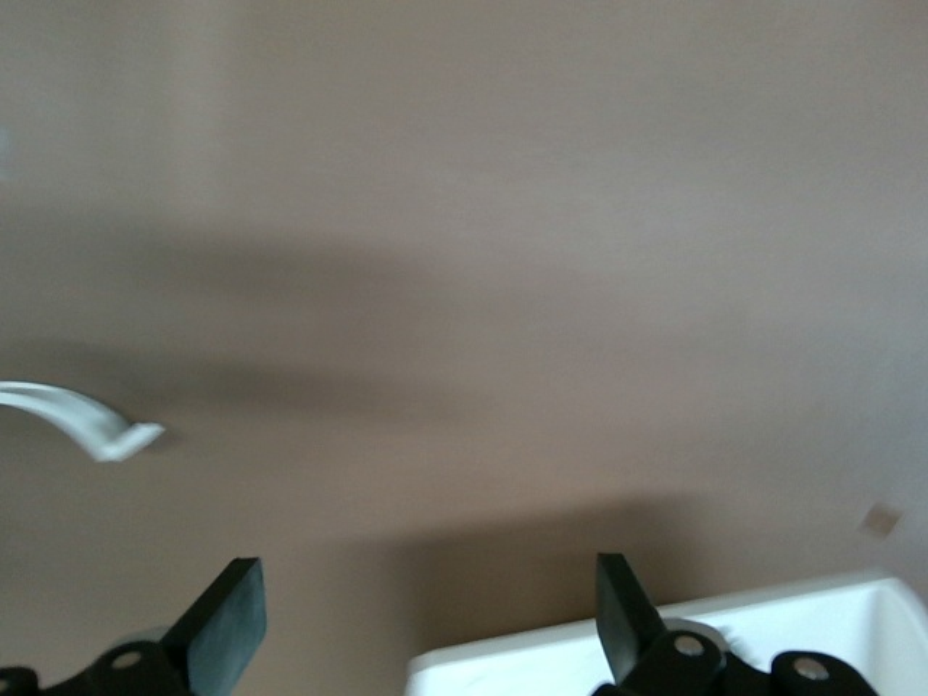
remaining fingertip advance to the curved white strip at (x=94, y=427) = 199 mm
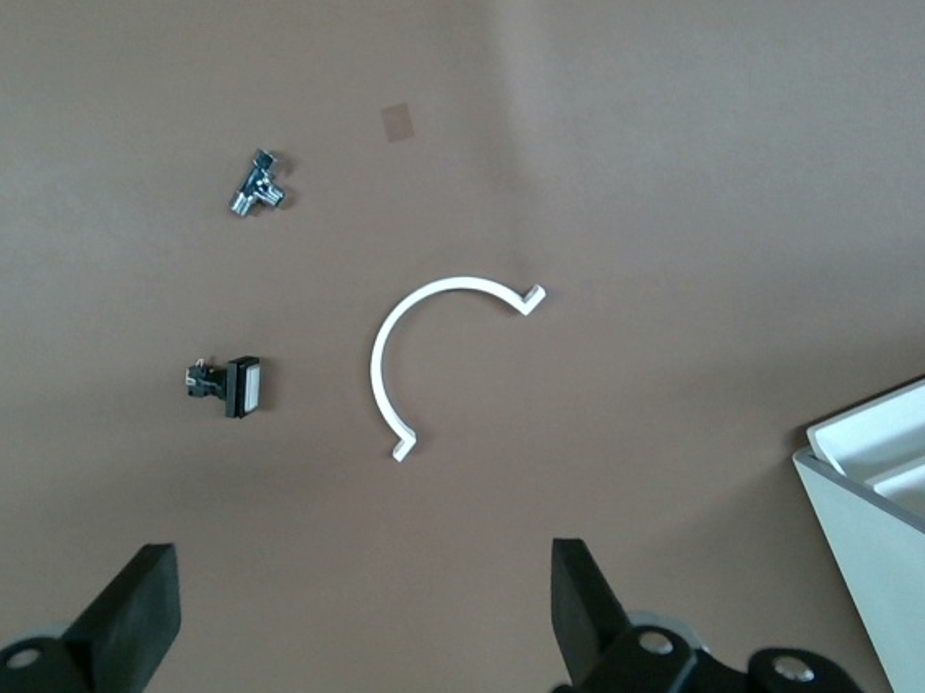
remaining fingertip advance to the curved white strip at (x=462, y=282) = 398 mm
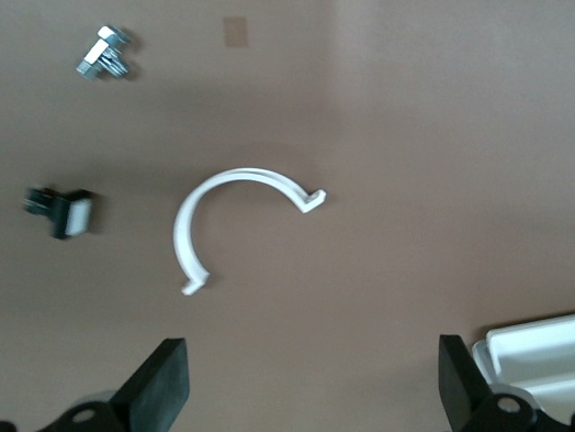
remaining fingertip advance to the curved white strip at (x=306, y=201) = 311 mm
